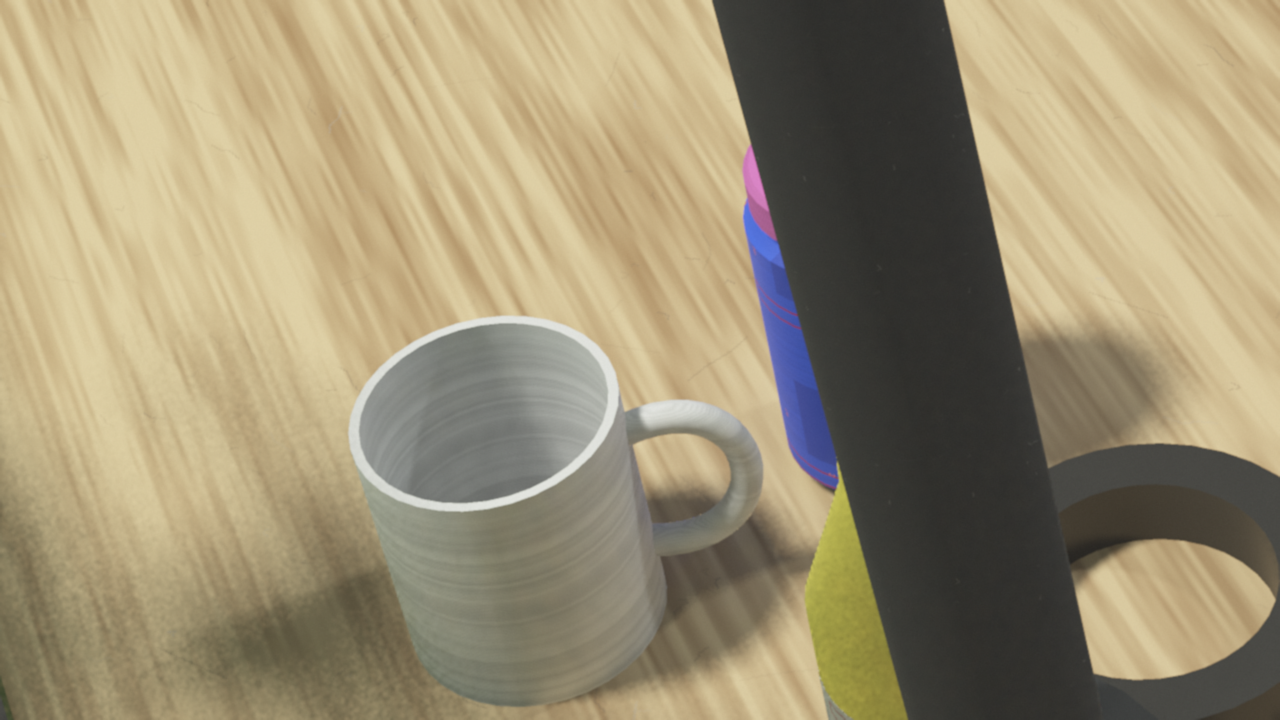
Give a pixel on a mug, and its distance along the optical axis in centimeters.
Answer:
(546, 549), 102.9 centimeters

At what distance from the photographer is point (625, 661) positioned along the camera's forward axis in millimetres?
1074

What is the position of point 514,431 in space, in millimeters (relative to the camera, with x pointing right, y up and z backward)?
(-39, -22, -1100)

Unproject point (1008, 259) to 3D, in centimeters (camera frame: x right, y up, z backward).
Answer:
(12.1, 3.3, -117.7)

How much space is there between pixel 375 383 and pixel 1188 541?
24.8cm

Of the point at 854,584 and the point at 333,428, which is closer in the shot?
the point at 854,584

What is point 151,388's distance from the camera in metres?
1.20

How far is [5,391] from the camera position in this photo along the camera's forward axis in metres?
1.22

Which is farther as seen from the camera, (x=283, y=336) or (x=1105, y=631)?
(x=283, y=336)

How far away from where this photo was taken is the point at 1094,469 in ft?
3.51

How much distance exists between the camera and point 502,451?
43.52 inches

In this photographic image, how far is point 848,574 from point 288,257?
41.9 centimetres

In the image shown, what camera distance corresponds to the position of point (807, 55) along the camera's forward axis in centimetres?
62.7

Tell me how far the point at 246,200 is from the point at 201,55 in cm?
9.0

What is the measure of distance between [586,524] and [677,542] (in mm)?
54

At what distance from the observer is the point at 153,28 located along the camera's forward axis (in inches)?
53.14

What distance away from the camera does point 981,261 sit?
26.34 inches
